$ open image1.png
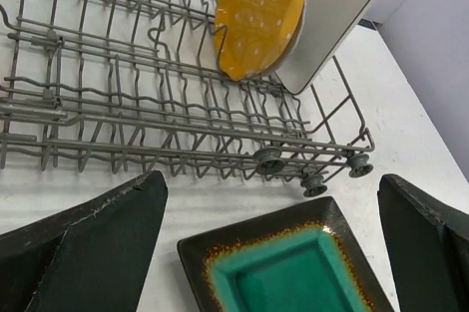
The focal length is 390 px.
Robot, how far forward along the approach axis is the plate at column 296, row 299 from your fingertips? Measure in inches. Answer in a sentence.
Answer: Only counting the approach direction, the plate at column 296, row 299 is forward of the fingertip plane by 1.6 in.
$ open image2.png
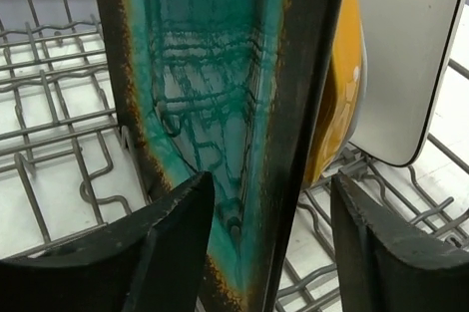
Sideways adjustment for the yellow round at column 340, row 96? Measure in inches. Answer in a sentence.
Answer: Laterally, the yellow round at column 340, row 96 lies away from the gripper tips by 1.1 in to the right.
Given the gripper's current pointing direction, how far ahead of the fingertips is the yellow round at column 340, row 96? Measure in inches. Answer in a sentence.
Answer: The forward offset of the yellow round at column 340, row 96 from the gripper's fingertips along the tool axis is 1.2 in.
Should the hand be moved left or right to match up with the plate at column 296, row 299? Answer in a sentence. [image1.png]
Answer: To reach the plate at column 296, row 299, the hand has to go right.
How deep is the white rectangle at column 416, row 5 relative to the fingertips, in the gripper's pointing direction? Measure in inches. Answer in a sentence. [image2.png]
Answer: The white rectangle at column 416, row 5 lies ahead of the gripper tips, along the gripper axis, by 4.8 in.
